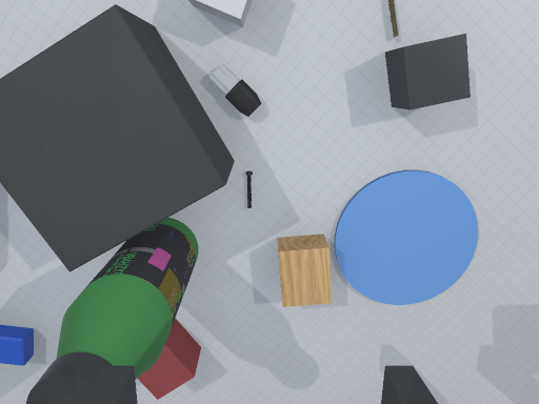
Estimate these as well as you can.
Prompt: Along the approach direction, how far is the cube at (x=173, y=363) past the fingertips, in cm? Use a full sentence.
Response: Along where the gripper points, the separation between its tips and the cube at (x=173, y=363) is 15.4 centimeters.

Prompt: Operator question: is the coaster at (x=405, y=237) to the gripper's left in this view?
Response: no

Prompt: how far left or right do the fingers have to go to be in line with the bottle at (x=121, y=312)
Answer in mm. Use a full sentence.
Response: To line the gripper up with the bottle at (x=121, y=312), it needs to move 60 millimeters left.

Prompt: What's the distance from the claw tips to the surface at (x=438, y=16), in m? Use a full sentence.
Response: Measured from the fingertips, the surface at (x=438, y=16) is 0.247 meters away.

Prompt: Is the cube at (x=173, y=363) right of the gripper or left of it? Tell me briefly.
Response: The cube at (x=173, y=363) is positioned to the gripper's left.

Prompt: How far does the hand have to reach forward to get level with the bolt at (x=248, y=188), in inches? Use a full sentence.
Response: For the fingertips to be even with the bolt at (x=248, y=188), the arm must advance 7.2 inches.

